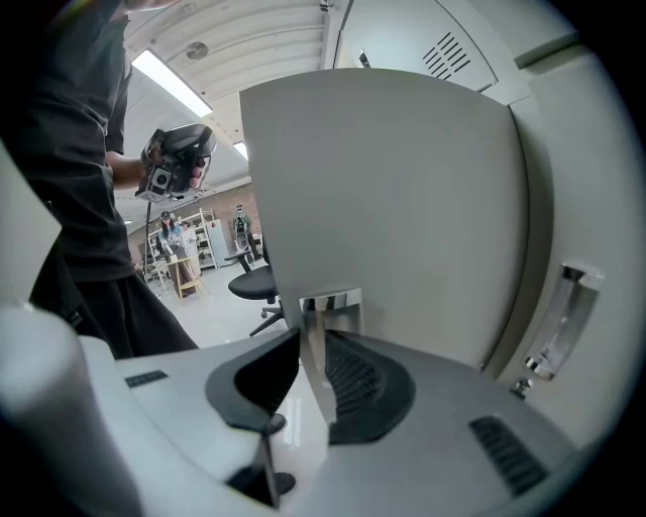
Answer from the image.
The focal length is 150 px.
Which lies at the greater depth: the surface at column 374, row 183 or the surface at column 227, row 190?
the surface at column 227, row 190
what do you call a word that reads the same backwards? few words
A palindrome.
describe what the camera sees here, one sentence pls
A fisheye view past a gripper's jaws shows a large pale panel with a metallic handle to its right, and a person in dark clothes on the left holding a handheld device in a workshop-like room.
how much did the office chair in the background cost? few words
Can't tell from the photo.
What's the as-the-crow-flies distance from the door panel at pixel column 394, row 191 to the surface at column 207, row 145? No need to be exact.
~26 centimeters
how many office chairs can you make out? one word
One
